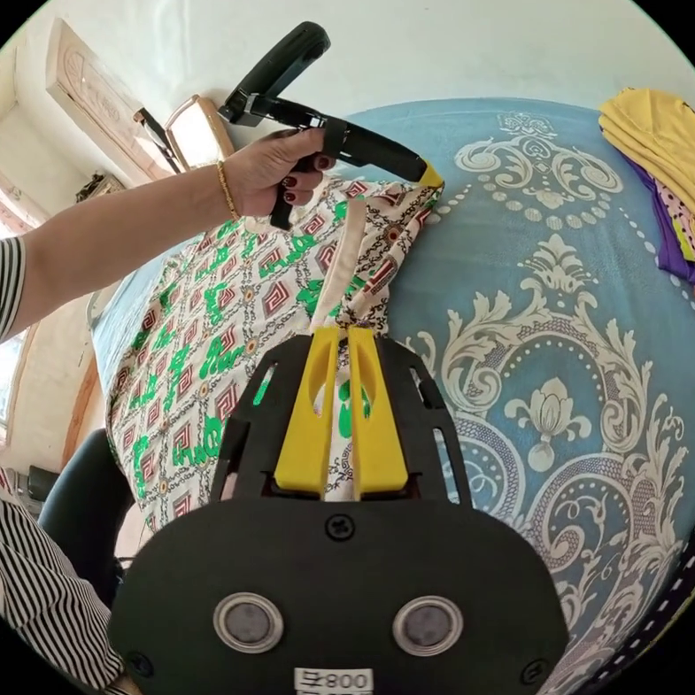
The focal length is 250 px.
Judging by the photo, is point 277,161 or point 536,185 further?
point 536,185

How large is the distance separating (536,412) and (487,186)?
10.75 inches

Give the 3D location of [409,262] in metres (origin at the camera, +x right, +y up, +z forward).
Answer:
(0.065, 0.088, 0.244)

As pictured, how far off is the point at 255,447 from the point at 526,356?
0.191 metres

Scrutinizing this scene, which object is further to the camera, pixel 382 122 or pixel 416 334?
pixel 382 122

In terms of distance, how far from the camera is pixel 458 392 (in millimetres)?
175

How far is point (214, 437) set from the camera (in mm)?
251

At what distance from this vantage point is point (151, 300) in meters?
0.485

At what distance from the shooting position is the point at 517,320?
174 mm

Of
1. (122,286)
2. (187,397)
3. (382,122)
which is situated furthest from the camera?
(122,286)

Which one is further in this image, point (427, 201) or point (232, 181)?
point (427, 201)

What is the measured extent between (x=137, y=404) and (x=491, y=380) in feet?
1.808

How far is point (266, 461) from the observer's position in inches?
2.49

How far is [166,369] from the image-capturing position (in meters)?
0.363

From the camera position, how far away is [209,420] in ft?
0.876

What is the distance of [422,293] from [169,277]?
0.640m

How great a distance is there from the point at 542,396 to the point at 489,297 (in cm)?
9.3

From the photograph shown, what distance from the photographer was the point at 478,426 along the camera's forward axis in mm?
159

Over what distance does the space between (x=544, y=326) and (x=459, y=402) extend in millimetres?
95

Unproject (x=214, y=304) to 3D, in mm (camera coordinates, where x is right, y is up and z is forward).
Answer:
(-221, 71, 373)

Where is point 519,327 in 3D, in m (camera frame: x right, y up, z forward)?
(0.138, 0.015, 0.172)

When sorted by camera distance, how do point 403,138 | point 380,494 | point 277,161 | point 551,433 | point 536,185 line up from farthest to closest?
point 403,138, point 536,185, point 277,161, point 551,433, point 380,494

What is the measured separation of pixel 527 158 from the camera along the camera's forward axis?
0.777 feet
